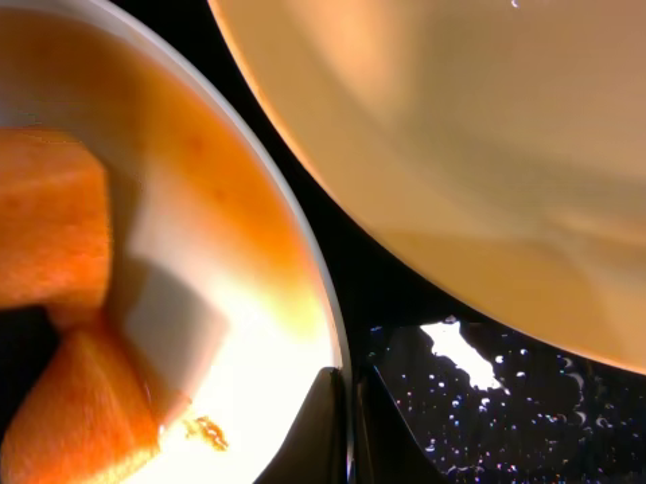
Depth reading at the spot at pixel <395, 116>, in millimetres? Approx. 85 mm
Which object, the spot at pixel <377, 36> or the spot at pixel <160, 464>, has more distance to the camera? The spot at pixel <160, 464>
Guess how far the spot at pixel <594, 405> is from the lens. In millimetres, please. Approx. 96 mm
